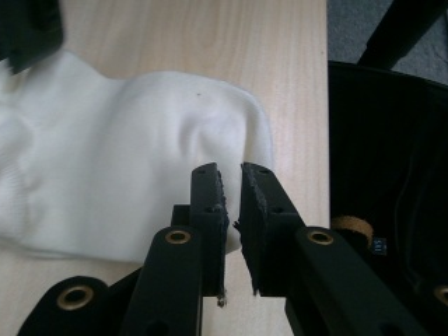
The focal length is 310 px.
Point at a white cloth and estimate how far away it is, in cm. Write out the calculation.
Position in the image: (77, 144)
Edges: (75, 253), (94, 71)
Span in pixels = sqrt((94 - 75)^2 + (253 - 71)^2) = 183 px
Real span: about 8.8 cm
Distance from the camera = focal length * real span / span in pixels = 310 * 8.8 / 183 = 14.9 cm
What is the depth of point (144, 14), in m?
0.170
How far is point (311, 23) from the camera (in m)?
0.184
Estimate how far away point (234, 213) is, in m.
0.114
